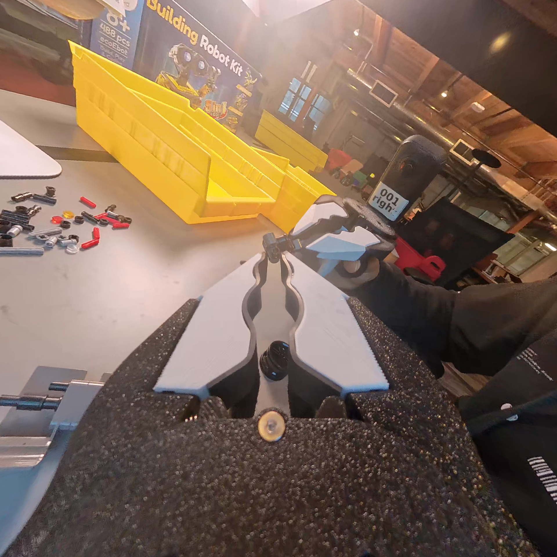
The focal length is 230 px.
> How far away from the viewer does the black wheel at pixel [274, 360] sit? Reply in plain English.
It's about 209 mm away.
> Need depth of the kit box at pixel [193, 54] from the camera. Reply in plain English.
Roughly 453 mm.
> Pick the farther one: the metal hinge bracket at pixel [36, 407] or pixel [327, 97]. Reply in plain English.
Pixel [327, 97] is more distant.
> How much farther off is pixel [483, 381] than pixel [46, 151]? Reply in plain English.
Pixel [483, 381] is farther by 1408 mm.
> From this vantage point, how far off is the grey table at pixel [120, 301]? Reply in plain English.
It's roughly 193 mm from the lens.
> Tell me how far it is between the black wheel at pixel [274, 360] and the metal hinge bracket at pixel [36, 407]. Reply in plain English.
Around 149 mm.
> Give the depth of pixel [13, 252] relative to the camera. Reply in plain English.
Estimated at 174 mm.
